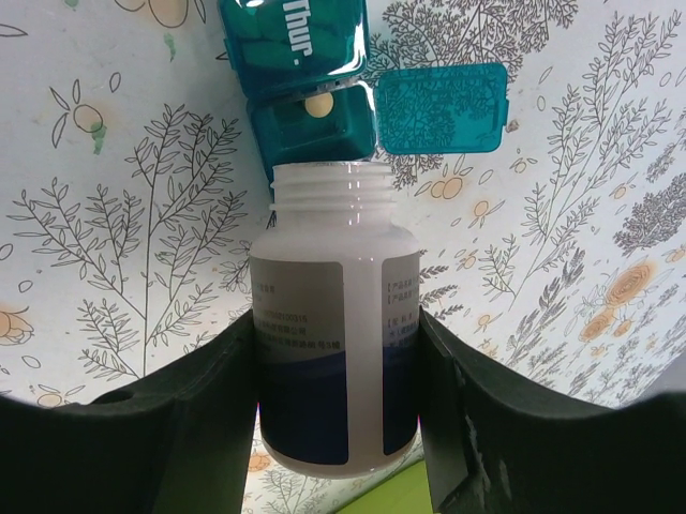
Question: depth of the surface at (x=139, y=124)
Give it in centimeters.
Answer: Estimated at 13.5 cm.

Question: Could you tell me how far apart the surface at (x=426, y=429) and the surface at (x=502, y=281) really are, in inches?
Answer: About 5.9 in.

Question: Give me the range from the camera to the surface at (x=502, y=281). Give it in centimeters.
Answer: It's about 24.9 cm away.

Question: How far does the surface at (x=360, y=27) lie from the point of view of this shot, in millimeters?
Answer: Its depth is about 119 mm.

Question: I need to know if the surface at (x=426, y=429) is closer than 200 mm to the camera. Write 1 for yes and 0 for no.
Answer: 1

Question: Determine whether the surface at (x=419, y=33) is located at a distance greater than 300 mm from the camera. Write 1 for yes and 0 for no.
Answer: 0

